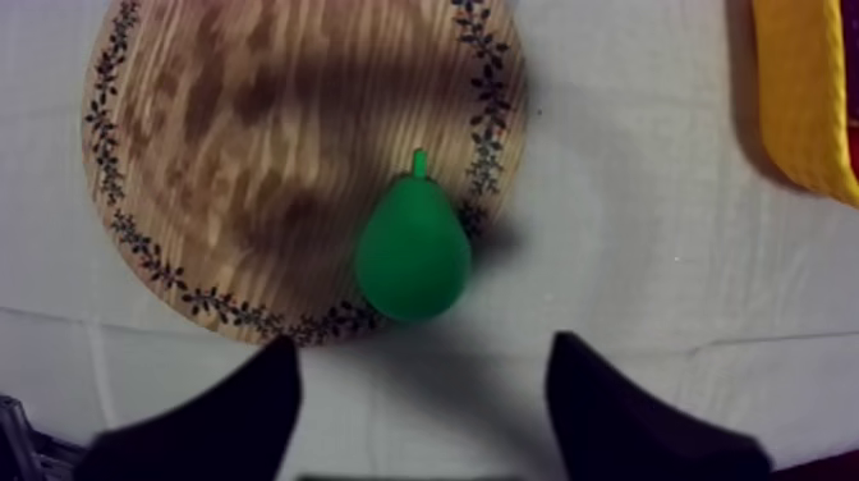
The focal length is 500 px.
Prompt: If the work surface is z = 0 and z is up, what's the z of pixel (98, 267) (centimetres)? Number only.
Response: 0.0

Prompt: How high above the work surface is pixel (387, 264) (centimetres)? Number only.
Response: 6.6

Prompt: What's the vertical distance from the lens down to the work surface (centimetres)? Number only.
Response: 29.7

